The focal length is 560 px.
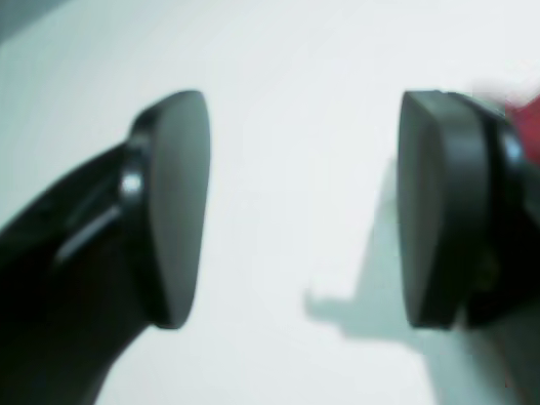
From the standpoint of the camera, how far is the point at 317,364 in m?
0.304

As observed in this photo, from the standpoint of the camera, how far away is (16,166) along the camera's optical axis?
542mm

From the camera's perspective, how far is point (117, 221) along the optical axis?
3.45 inches

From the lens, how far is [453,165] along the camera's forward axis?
8.0 cm

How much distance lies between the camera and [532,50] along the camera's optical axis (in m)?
0.270

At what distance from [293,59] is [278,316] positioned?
0.165 metres

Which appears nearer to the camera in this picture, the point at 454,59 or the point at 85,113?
the point at 454,59

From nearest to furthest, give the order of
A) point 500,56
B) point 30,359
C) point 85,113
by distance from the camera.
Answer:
1. point 30,359
2. point 500,56
3. point 85,113

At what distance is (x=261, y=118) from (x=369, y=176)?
0.310 feet

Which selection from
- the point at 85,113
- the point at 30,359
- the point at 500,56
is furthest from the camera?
the point at 85,113

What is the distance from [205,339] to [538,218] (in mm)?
298

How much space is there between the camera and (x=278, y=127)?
35.9 centimetres

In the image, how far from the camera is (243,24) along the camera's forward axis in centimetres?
40.3

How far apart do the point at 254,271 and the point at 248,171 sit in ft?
0.216

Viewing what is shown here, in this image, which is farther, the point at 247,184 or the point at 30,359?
the point at 247,184

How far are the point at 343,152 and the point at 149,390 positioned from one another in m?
0.198

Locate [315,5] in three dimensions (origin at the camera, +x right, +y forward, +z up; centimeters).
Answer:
(3.1, 36.6, 13.2)

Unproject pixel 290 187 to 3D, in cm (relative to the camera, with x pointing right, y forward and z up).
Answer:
(1.3, 34.2, 1.0)

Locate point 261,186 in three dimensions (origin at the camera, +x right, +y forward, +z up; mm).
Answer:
(-4, 356, 11)

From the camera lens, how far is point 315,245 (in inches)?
12.65

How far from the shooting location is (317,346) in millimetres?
307

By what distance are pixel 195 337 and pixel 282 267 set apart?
7.6 cm

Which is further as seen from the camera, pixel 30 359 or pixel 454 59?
pixel 454 59
